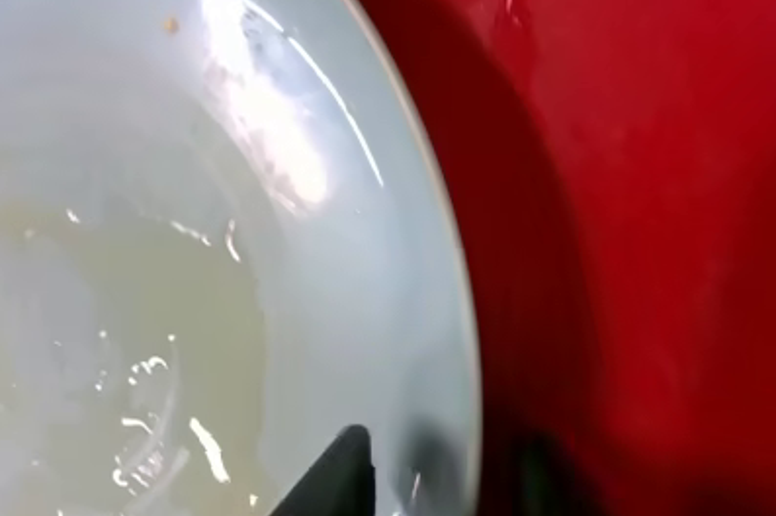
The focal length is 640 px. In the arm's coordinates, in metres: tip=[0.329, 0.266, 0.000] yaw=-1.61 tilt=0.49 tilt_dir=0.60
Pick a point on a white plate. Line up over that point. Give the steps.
White plate: pixel (147, 282)
Spot straight below the gripper: (447, 449)
Gap right in the picture ≈ -0.061 m
Gap up in the picture ≈ 0.022 m
Picture right, in the arm's axes = (cos(yaw), sin(yaw)) = (cos(-1.61), sin(-1.61)) = (-0.039, -0.999)
Picture up, in the arm's axes = (-sin(yaw), cos(yaw)) = (0.999, -0.039)
Move = gap right × picture right + gap up × picture up = -0.061 × (-0.039, -0.999) + 0.022 × (0.999, -0.039) = (0.024, 0.060) m
New position = tip + move = (0.329, 0.266) + (0.024, 0.060) = (0.353, 0.326) m
Length of the move = √(0.024² + 0.060²) = 0.065 m
Already lined up (within 0.02 m)? 0.065 ≥ 0.02, so no
